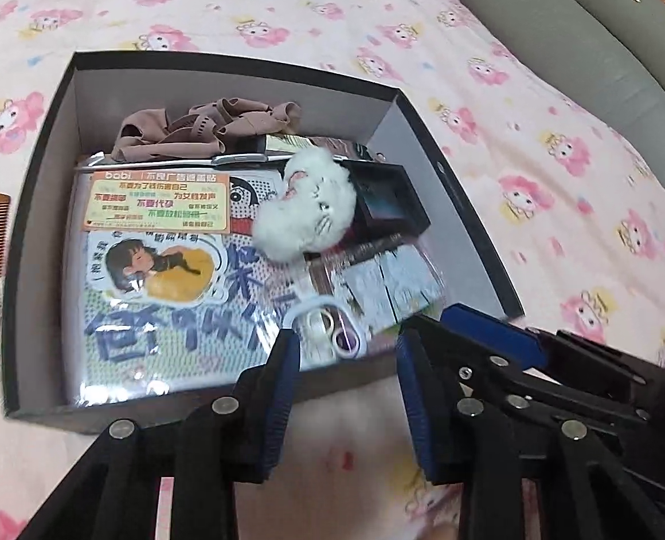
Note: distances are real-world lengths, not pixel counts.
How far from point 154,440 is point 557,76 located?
101.0 cm

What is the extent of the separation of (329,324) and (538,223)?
36.0 centimetres

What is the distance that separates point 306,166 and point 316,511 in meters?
0.248

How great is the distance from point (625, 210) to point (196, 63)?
1.929 feet

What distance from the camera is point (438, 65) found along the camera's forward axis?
53.9 cm

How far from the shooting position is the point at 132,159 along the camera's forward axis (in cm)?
22.3

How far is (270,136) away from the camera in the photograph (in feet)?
0.915

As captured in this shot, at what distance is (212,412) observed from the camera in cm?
7.7

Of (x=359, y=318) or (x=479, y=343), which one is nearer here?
(x=479, y=343)

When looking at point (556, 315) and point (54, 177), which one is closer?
point (54, 177)

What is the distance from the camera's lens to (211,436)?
69 millimetres

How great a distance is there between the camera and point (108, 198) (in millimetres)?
207

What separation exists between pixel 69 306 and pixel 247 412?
16.4 centimetres

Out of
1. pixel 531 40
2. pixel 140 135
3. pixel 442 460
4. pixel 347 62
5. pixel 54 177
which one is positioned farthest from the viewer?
pixel 531 40

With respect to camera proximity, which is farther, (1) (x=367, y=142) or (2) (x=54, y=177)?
(1) (x=367, y=142)

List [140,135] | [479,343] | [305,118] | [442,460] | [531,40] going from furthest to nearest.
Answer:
1. [531,40]
2. [305,118]
3. [140,135]
4. [479,343]
5. [442,460]

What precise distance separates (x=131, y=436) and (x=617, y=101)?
3.208 ft

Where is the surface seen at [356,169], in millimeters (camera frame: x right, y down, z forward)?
(20, -86, 294)

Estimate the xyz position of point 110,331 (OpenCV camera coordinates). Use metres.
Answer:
(-0.130, 0.037, 0.175)

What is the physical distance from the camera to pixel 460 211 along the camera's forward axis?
0.863 feet

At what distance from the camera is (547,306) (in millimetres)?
356

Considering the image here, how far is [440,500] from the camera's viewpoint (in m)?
0.241

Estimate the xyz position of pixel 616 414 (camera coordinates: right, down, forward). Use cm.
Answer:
(8.4, 4.5, 7.3)
